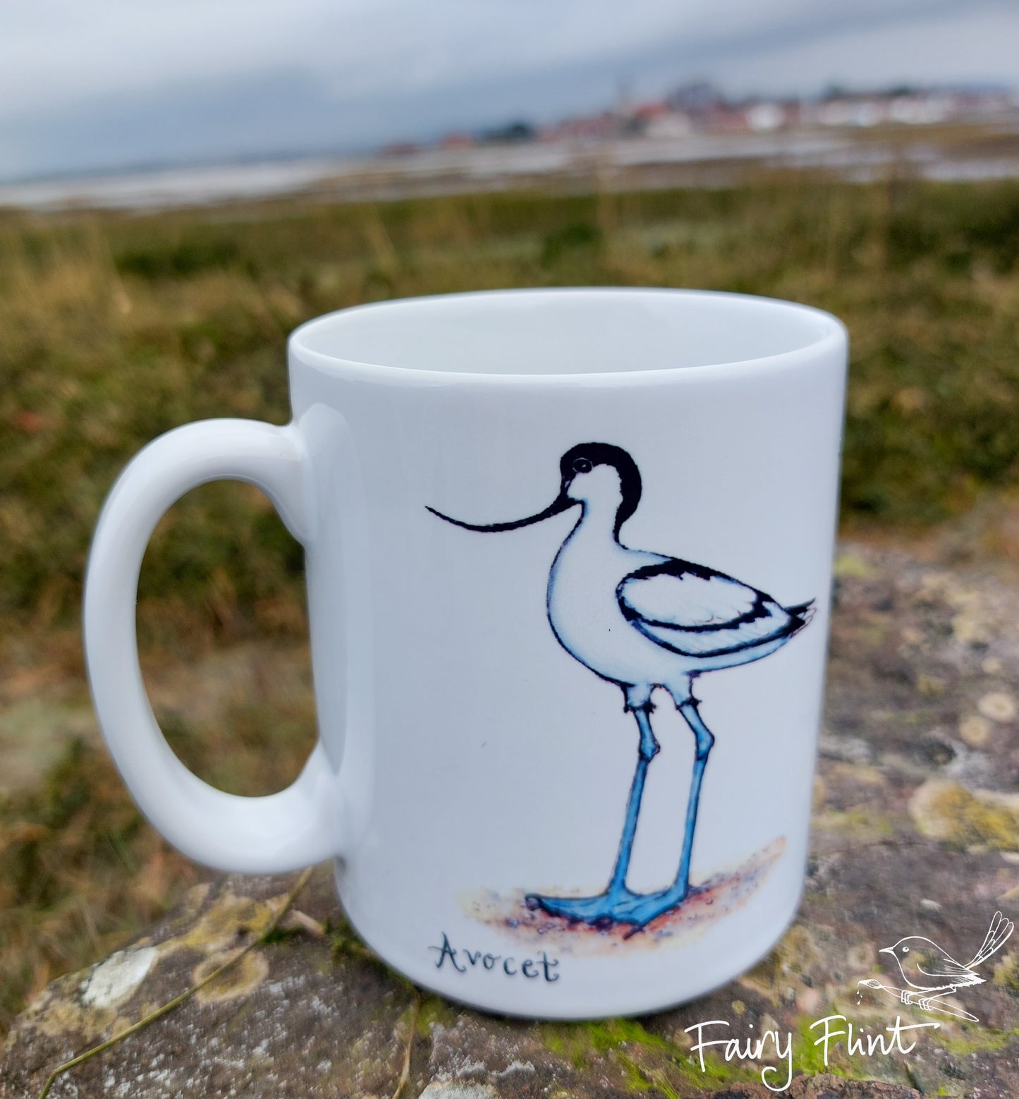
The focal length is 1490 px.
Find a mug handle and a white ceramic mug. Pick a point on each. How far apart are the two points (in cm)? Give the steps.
Mug handle: at (121, 674), depth ≈ 22.5 cm
White ceramic mug: at (530, 635), depth ≈ 21.4 cm
Gap across the image ≈ 6.2 cm
Depth gap = 22.5 − 21.4 = 1.1 cm
Straight-line distance = √(gap across the image² + depth gap²) = √(6.2² + 1.1²) = 6.3 cm
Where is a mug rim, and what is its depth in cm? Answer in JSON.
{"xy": [590, 378], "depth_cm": 20.4}
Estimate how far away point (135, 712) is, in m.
0.227
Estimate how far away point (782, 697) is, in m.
0.230
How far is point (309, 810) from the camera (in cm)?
24.7
